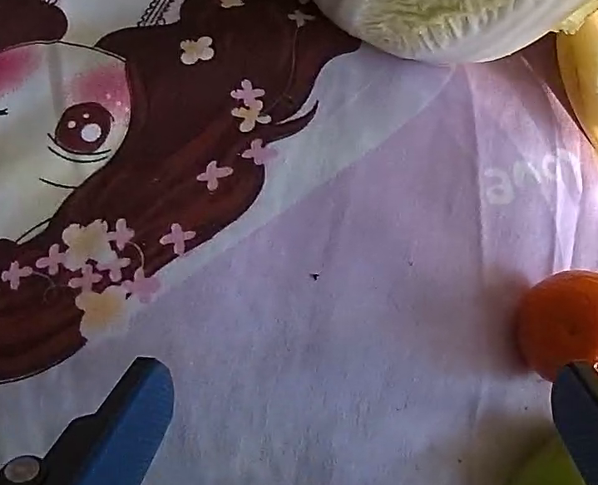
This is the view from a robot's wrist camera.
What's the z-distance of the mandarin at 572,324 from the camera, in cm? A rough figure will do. 14 cm
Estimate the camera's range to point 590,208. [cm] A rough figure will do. 19 cm
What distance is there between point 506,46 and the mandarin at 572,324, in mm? 96 mm
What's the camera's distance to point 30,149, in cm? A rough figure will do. 15 cm
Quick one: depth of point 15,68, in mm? 159 mm
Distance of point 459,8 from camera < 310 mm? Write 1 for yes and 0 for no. 1
